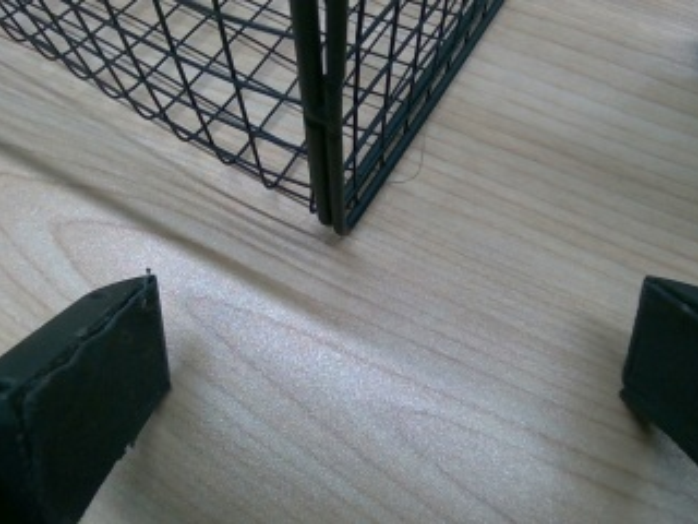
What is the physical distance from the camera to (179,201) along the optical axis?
0.11m

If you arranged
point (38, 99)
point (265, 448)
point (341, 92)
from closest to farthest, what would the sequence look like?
point (341, 92)
point (265, 448)
point (38, 99)

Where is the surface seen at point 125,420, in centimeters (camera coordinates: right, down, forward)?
(-3.4, 2.4, 7.2)

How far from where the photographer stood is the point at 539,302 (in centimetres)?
10.2

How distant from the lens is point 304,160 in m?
0.12

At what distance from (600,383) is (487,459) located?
0.092 feet

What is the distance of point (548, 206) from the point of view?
0.11 metres

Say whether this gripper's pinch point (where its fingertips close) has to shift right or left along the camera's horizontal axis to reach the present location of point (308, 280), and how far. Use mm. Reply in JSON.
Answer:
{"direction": "left", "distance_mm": 18}

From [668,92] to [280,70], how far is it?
0.11 meters

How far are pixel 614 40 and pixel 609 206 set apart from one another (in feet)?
0.20

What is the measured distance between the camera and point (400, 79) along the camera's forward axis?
0.12 m

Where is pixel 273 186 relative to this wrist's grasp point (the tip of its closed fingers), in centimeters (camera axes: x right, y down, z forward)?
(-2.8, -2.7, 0.3)

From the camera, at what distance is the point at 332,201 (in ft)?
0.31

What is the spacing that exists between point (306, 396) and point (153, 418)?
30 millimetres

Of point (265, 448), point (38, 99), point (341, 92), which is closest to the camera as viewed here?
point (341, 92)

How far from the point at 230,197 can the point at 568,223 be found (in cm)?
8.1

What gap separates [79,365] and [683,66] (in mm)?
165

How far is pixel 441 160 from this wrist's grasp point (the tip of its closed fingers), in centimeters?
3.7

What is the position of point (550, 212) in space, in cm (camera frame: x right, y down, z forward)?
(4.8, -1.2, 11.2)

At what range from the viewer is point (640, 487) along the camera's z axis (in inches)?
3.35

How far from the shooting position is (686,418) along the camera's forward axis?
72mm

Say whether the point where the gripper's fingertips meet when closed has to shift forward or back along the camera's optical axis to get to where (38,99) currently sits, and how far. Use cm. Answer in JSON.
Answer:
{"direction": "forward", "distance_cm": 1.8}

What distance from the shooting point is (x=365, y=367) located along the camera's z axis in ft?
0.31

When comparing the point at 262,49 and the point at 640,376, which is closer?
the point at 640,376

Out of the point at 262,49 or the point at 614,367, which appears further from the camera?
the point at 262,49

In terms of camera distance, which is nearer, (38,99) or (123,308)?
(123,308)

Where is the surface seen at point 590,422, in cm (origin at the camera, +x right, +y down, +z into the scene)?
(4.6, 3.1, 9.0)
